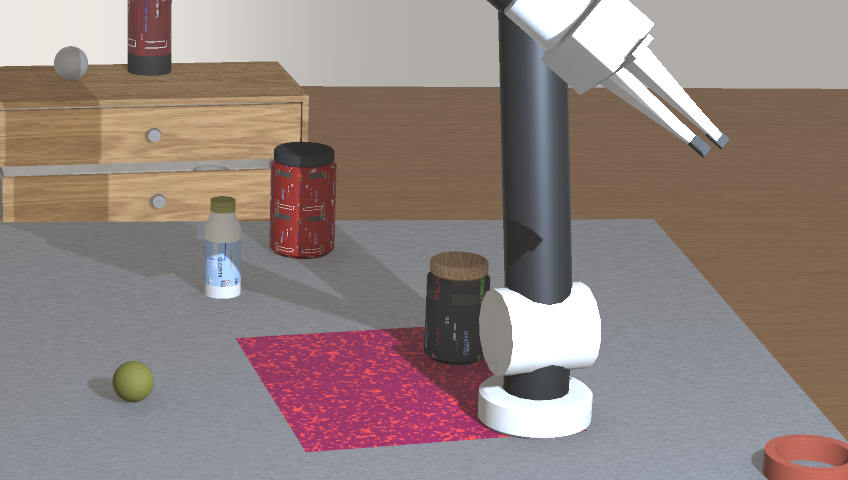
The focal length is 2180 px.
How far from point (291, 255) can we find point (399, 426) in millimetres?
572

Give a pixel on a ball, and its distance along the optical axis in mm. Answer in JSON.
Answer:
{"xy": [133, 381], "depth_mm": 2249}

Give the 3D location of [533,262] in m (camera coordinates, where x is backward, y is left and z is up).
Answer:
(-2.198, -0.110, -0.023)

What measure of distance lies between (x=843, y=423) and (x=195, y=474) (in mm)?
2434

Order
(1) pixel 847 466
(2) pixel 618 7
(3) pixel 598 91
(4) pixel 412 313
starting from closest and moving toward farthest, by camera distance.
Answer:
(2) pixel 618 7
(1) pixel 847 466
(4) pixel 412 313
(3) pixel 598 91

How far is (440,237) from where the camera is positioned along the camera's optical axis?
2.88m

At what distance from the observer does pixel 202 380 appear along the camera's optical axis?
2342mm

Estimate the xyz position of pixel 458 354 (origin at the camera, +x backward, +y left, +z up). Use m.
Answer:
(-2.408, -0.038, -0.126)

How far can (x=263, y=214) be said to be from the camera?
4.24 m

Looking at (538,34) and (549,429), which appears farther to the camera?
(549,429)

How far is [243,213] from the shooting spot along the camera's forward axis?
422.8 centimetres

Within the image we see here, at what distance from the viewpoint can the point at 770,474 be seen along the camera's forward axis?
213.6cm

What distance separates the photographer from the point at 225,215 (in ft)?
8.48

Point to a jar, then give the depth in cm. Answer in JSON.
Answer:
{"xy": [455, 307], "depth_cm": 239.2}

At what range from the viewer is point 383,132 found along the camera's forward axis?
6389mm

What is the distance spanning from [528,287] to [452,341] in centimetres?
22.3

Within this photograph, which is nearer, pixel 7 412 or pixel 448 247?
pixel 7 412

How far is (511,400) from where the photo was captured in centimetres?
222.3

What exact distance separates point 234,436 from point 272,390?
0.14m
